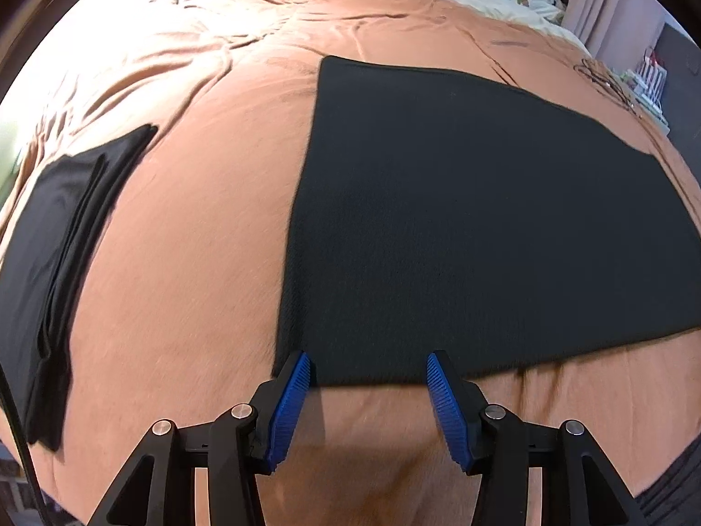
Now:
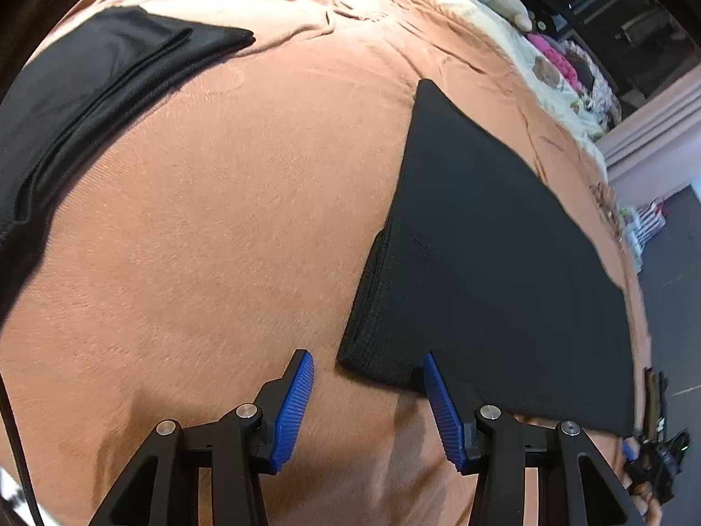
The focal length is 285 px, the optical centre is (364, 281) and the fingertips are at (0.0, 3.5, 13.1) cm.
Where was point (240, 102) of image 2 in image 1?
[156, 189]
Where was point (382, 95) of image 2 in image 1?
[281, 100]
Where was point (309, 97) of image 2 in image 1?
[210, 148]
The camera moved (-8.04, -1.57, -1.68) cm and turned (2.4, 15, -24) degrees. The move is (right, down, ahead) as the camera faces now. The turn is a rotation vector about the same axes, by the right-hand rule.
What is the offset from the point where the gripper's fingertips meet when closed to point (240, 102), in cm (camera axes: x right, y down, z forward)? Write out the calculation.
In image 1: (156, 189)
Lens distortion: too large to triangulate
Depth by eye ≈ 15.7 cm
Right of the camera ≈ -8.8 cm
Down from the camera ≈ -12.6 cm
From the fingertips = (right, down, depth) − fingertips = (-8.8, -12.6, 15.7) − (0.0, 3.5, 13.1) = (-8.8, -16.1, 2.6) cm
Between the fingers? no
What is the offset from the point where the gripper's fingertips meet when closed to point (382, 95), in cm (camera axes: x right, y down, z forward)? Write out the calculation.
In image 1: (281, 100)
Lens distortion: significant, but it mostly cancels in the depth
Without the rotation = (281, 100) rotated by (-2.4, -15, 24) degrees = (285, 68)
Shift in x = 285 − 382 = -97 px
Pixels from centre = 285 − 364 = -79 px
Depth = (focal length × move right − pixels from centre × move ahead) / shift = (285 × (-8.04) − (-79) × (-1.68)) / (-97) = (-2291.4 − 132.72) / (-97) = -2424.12 / (-97) = 25.0 cm
Right of the camera ≈ 1.9 cm
Down from the camera ≈ -19.3 cm
From the fingertips = (right, down, depth) − fingertips = (1.9, -19.3, 25.0) − (0.0, 3.5, 13.1) = (1.9, -22.8, 11.9) cm
Between the fingers? no
